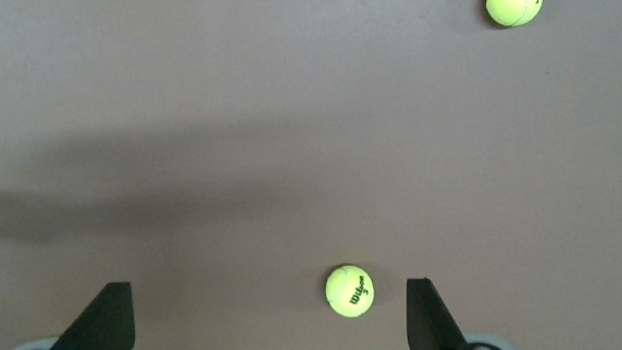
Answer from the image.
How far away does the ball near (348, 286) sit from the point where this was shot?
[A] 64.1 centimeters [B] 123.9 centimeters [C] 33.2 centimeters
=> A
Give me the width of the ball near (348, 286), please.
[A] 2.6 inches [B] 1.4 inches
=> A
